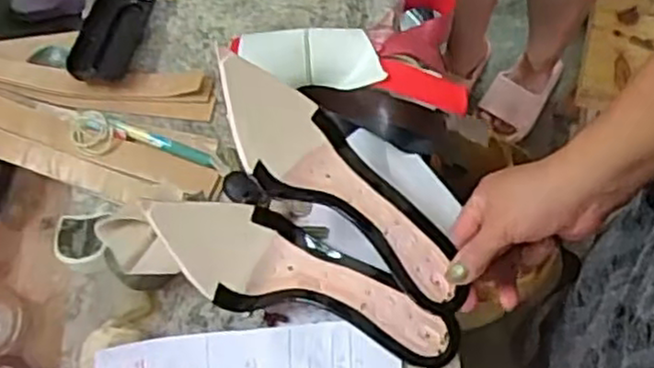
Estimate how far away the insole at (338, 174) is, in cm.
53.0
